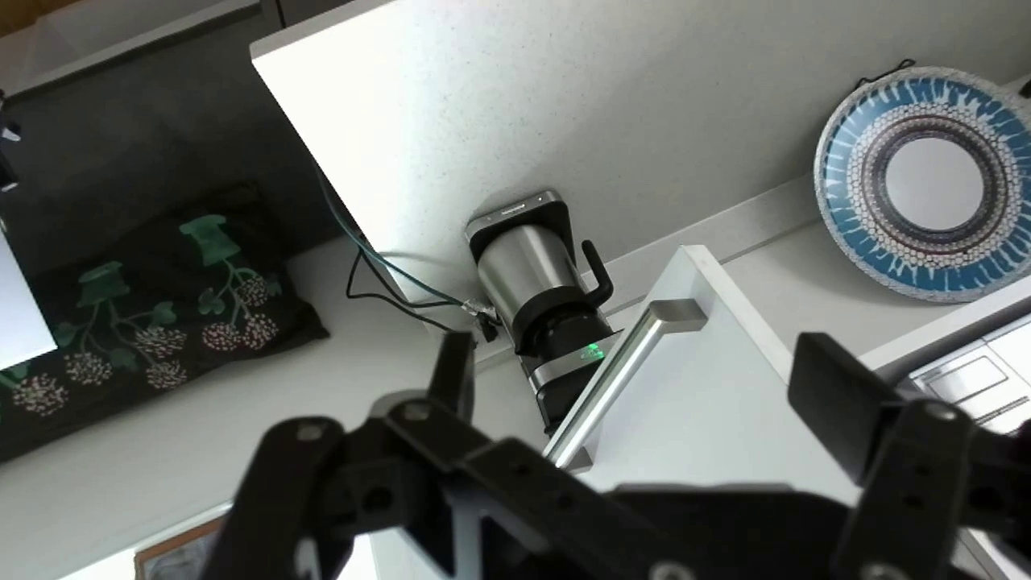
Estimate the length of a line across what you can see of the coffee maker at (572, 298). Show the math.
Physical size ≈ 17.8 cm
Edge pixels: (506, 328), (610, 282)
Size in the image = √((610 - 506)² + (328 - 282)²) = 114 px
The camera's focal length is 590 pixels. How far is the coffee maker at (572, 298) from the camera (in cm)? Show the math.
Depth = focal length · physical size / size in the image = 590 · 17.8 / 114 = 92.1 cm
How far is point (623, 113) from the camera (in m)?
0.92
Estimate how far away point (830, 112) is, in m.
1.10
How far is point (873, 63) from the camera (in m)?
1.04
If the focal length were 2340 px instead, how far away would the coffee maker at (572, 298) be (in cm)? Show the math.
Depth = focal length · physical size / size in the image = 2340 · 17.8 / 114 = 365.4 cm
